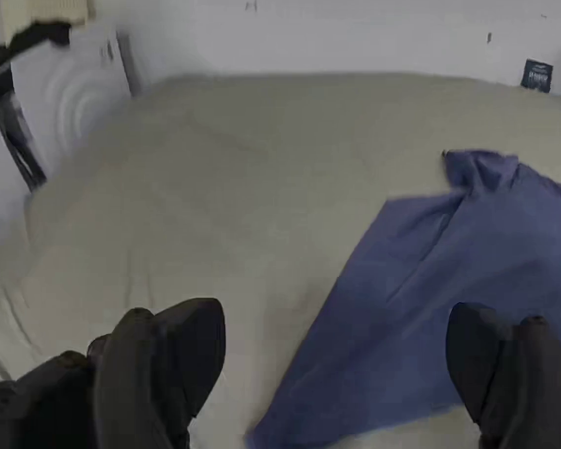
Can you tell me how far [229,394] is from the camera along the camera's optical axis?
10.46 inches

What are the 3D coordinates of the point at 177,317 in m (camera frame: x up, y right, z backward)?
(-0.031, -0.035, -0.088)

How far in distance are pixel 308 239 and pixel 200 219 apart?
0.583ft

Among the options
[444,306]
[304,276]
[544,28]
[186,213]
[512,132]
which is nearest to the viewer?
[444,306]

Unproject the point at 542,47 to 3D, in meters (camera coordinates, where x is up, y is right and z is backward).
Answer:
(0.747, 1.107, -0.645)

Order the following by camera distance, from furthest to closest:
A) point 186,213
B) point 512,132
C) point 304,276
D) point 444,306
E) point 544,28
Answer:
point 544,28, point 512,132, point 186,213, point 304,276, point 444,306

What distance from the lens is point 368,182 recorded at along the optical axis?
0.447 m

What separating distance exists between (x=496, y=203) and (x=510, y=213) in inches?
1.15

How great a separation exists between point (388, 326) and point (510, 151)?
507 millimetres

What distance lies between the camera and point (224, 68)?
3.477 feet

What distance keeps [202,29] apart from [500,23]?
1248 millimetres

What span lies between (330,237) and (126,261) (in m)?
0.316

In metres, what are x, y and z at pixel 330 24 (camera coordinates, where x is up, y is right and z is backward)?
(0.746, 0.159, -0.852)

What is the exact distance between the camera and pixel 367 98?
69.6cm

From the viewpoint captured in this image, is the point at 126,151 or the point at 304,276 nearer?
the point at 304,276

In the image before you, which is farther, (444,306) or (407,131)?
(407,131)

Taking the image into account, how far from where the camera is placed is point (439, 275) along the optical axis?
310 mm

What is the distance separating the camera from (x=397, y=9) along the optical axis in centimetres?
75.0

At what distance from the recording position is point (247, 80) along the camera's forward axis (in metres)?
0.903

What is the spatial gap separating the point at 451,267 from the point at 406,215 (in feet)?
0.339

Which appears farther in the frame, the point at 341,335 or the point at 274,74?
the point at 274,74

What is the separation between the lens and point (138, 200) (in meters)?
0.495

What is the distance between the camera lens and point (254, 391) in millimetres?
265
